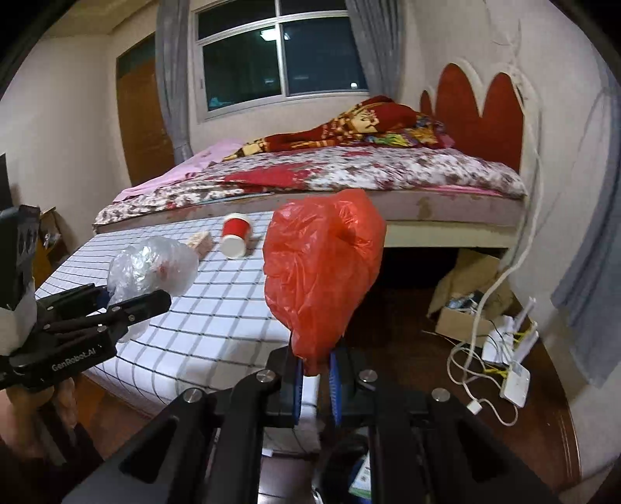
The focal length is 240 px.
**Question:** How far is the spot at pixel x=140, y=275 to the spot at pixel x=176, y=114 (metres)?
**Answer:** 2.37 m.

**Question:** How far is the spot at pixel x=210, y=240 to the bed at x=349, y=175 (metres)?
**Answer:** 0.43 m.

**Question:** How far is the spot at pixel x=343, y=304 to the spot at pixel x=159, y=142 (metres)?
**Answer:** 2.73 m.

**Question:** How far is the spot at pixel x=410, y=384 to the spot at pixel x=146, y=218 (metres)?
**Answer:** 1.12 m.

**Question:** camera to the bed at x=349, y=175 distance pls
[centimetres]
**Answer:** 66 cm.

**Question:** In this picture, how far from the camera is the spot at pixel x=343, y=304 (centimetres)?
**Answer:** 9 cm.

